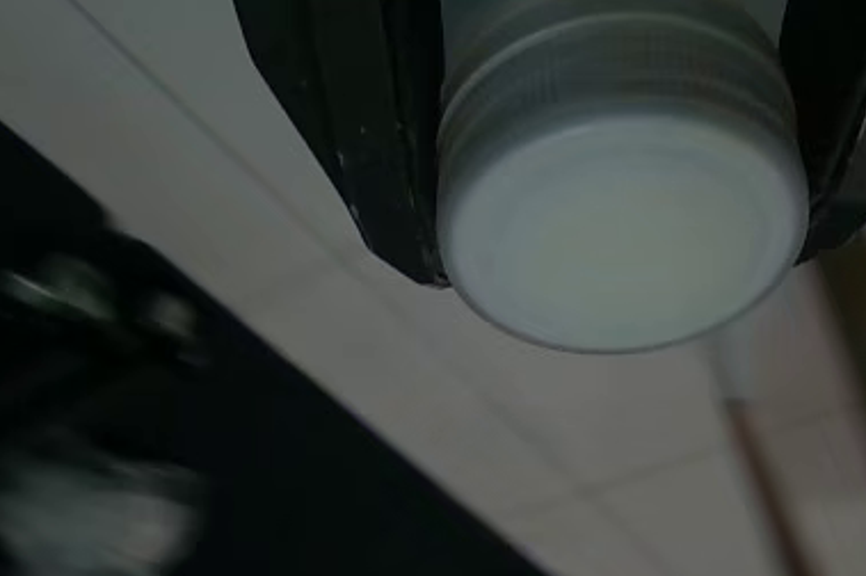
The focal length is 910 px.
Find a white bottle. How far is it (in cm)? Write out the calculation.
Position in the image: (624, 181)
Endpoints: (446, 81), (782, 81)
Span in pixels = 782 - 446 = 336 px
Physical span ≈ 2.8 cm
Distance = focal length × physical span / span in pixels = 910 × 2.8 / 336 = 7.6 cm
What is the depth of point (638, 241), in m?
0.079
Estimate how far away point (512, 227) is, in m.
0.077
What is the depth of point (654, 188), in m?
0.074
